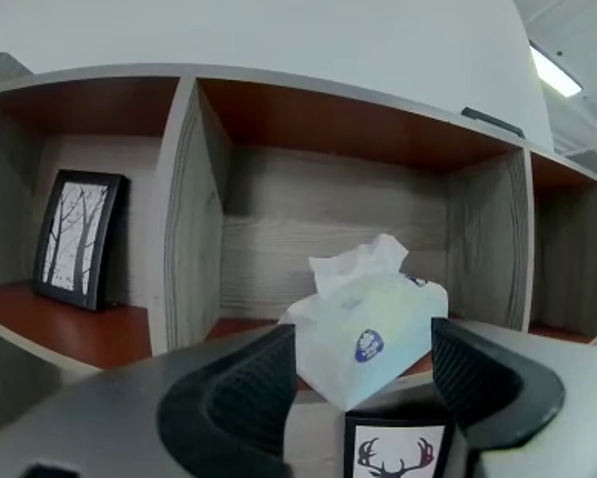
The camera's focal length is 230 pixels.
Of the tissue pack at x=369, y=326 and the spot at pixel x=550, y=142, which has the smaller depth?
tissue pack at x=369, y=326
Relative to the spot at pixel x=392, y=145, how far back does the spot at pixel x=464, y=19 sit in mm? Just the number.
53
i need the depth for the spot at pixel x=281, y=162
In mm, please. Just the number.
268
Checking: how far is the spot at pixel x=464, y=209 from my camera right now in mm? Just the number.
245
